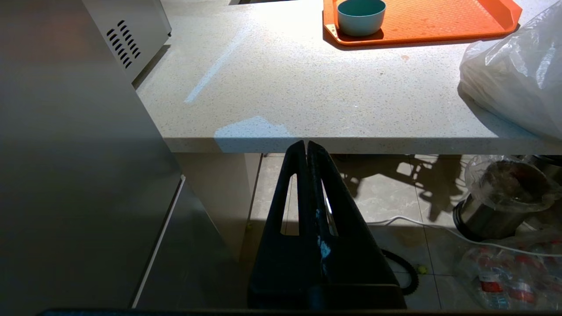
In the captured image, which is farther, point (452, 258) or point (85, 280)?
point (452, 258)

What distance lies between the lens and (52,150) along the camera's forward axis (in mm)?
244

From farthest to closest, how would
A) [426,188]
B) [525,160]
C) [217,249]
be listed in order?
[426,188]
[525,160]
[217,249]

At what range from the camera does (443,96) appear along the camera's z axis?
0.496 m

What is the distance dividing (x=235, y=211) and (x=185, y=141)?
0.589m

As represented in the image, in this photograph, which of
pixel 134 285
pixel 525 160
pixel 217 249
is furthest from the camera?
pixel 525 160

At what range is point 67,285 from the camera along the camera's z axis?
0.255 metres

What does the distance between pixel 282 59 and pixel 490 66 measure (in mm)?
389

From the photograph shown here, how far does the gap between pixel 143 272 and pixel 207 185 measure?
1.353 feet

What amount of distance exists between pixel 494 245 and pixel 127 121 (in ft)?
3.899

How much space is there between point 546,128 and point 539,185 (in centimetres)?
77.2

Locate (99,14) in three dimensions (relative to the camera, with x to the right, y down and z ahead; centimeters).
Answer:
(-32.1, -25.9, 49.1)

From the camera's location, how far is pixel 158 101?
0.574 metres

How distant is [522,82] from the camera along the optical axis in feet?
1.240

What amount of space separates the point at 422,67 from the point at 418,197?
0.857 m

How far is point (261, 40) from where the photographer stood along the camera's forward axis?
0.707 meters

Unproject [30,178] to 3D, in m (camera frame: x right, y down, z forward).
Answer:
(-0.201, 0.013, 0.224)

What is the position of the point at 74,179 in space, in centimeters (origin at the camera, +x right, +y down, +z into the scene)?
(-19.7, 1.6, 26.6)

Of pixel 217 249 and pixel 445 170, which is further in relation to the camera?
pixel 445 170

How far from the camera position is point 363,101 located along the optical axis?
0.511 m

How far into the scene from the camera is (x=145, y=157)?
382mm

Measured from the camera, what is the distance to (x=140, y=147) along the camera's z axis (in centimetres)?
37.1
